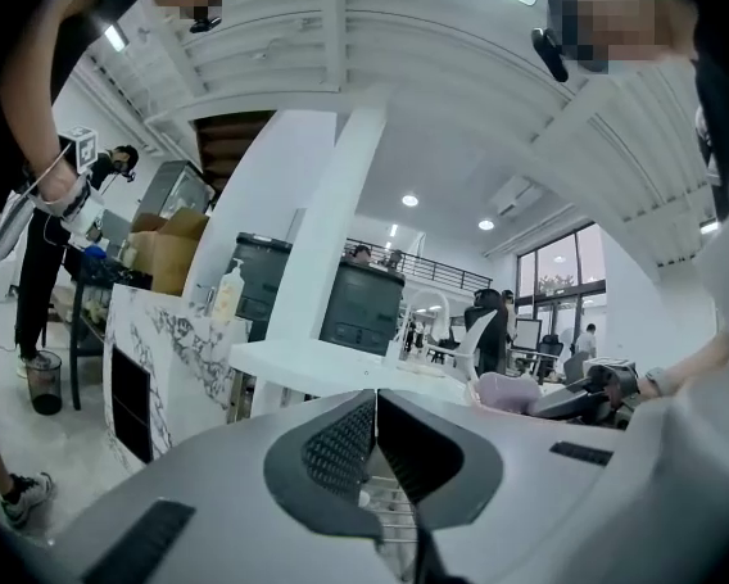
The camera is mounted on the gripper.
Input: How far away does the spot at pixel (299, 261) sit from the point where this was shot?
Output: About 0.93 m
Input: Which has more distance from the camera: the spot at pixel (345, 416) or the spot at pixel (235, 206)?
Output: The spot at pixel (235, 206)
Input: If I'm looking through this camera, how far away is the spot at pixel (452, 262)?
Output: About 6.62 m
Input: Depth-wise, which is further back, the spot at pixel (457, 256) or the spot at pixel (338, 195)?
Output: The spot at pixel (457, 256)
